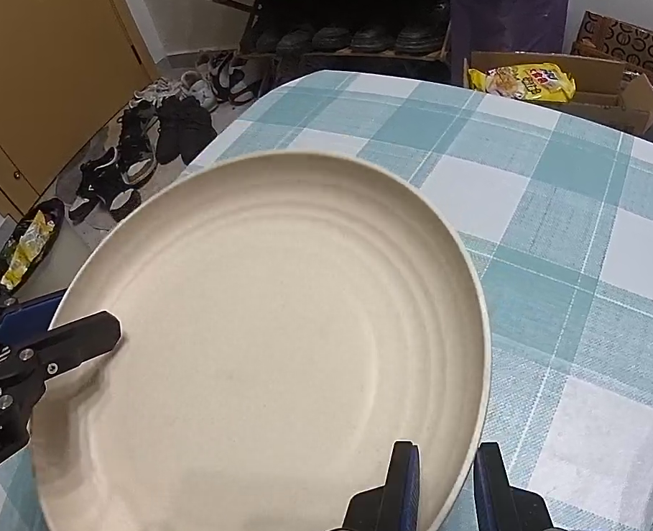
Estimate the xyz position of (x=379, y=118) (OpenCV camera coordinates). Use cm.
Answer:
(4.5, -14.4, 41.2)

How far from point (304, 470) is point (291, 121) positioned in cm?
38.1

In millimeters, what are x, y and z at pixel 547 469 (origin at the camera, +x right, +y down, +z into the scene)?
(115, 107, 194)

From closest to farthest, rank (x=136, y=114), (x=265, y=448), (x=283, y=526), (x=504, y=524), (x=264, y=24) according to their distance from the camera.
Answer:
(x=504, y=524) < (x=283, y=526) < (x=265, y=448) < (x=264, y=24) < (x=136, y=114)

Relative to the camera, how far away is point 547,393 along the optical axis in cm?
21.8

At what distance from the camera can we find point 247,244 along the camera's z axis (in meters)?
0.201

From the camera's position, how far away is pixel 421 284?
161 millimetres

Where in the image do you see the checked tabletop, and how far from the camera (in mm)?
(638,252), 254 mm

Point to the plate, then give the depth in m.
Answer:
[272,354], 0.172 m

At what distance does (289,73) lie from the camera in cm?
127.8

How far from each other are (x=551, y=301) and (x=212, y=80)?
4.736 feet

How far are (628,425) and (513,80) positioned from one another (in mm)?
656

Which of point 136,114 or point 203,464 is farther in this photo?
point 136,114

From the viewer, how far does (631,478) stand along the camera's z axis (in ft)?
0.571

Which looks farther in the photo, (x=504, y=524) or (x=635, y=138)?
(x=635, y=138)

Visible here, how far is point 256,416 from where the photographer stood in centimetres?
16.0

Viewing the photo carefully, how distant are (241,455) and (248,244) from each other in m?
0.092

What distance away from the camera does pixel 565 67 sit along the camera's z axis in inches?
27.01

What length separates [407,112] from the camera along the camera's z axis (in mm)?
408
